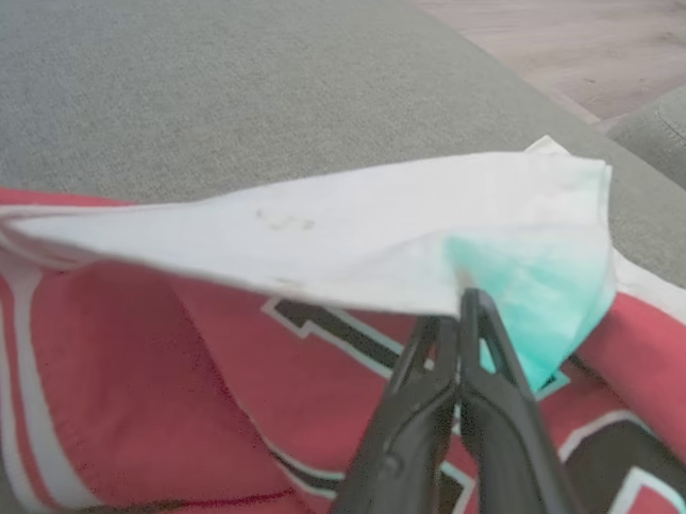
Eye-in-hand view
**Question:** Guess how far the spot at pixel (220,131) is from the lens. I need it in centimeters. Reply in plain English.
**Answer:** The spot at pixel (220,131) sits about 24.5 centimeters away.

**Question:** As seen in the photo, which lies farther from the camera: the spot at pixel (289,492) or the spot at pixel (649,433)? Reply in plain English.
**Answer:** The spot at pixel (289,492).

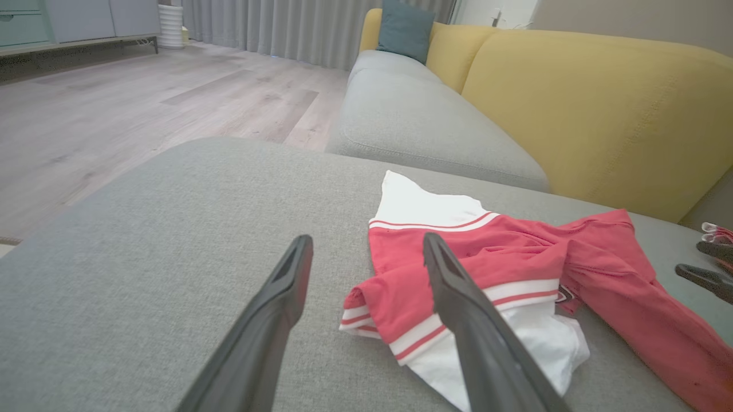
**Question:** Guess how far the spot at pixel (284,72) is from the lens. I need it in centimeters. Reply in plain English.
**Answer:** The spot at pixel (284,72) sits about 260.3 centimeters away.

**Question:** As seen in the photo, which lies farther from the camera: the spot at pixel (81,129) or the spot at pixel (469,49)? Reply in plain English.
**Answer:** The spot at pixel (469,49).

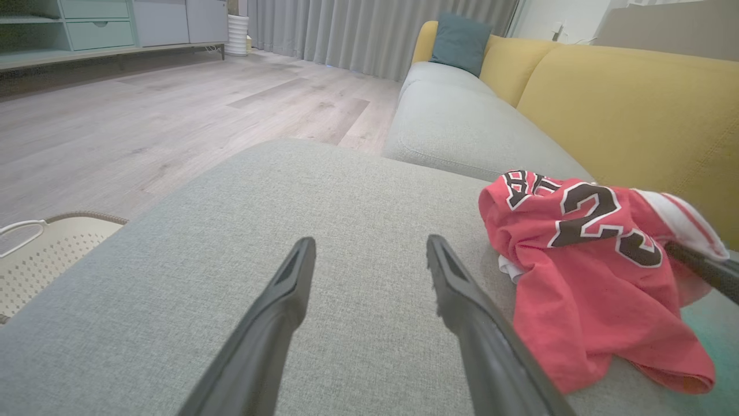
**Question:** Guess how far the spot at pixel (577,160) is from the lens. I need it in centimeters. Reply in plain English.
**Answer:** The spot at pixel (577,160) sits about 87.6 centimeters away.

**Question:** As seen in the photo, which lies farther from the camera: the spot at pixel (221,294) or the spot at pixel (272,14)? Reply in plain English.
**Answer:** The spot at pixel (272,14).

